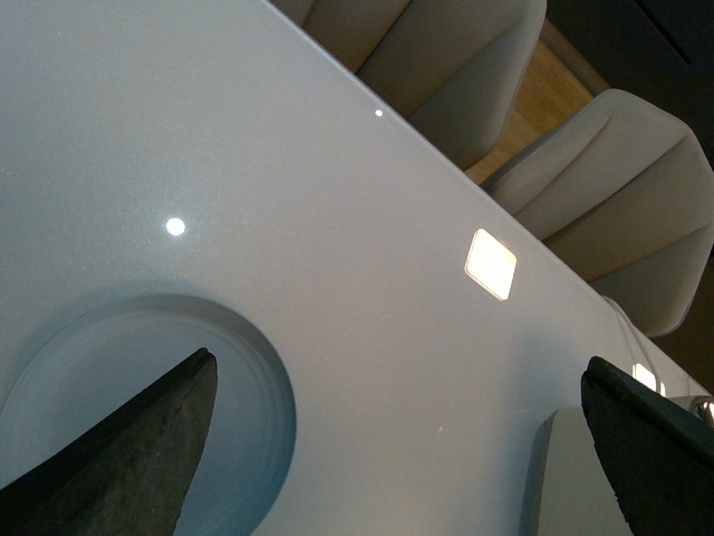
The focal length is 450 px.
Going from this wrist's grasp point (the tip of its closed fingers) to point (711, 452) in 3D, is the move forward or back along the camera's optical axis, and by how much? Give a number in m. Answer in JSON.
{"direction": "back", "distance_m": 0.032}

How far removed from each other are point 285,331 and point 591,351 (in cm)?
50.6

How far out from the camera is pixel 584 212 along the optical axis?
817 millimetres

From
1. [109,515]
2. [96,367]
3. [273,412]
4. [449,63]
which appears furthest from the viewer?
[449,63]

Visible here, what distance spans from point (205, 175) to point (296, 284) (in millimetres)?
136

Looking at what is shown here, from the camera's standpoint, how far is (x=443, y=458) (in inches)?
18.16

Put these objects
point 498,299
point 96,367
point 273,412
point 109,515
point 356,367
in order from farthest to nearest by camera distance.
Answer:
point 498,299 → point 356,367 → point 273,412 → point 96,367 → point 109,515

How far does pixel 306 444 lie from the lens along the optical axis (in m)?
0.384

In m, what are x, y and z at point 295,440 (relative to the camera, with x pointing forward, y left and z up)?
(0.374, 0.051, -0.140)

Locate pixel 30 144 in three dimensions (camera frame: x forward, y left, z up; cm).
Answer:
(35.9, 26.5, 10.5)

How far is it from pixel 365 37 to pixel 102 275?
0.554 m

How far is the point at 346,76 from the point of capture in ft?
1.967

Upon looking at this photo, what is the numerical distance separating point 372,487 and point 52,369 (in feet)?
0.915

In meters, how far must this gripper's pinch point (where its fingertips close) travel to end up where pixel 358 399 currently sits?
0.343

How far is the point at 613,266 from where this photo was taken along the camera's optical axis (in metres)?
0.873

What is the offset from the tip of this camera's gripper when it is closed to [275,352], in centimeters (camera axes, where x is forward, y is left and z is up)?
(27.5, 7.7, -4.5)

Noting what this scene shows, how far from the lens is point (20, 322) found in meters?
0.310

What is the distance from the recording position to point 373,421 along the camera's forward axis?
0.432m

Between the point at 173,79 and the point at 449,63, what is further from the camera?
the point at 449,63

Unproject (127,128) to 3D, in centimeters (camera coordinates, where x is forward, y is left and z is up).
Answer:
(40.7, 21.1, 13.4)

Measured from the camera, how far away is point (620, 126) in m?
0.709

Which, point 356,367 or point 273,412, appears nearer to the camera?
point 273,412

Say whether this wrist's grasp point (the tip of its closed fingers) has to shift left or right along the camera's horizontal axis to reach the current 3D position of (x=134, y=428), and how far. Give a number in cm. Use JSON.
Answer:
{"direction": "left", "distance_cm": 4.5}

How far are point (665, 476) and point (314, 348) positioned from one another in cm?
35.8

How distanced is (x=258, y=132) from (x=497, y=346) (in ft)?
1.262

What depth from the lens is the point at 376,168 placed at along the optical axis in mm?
566

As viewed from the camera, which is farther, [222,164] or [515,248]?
[515,248]
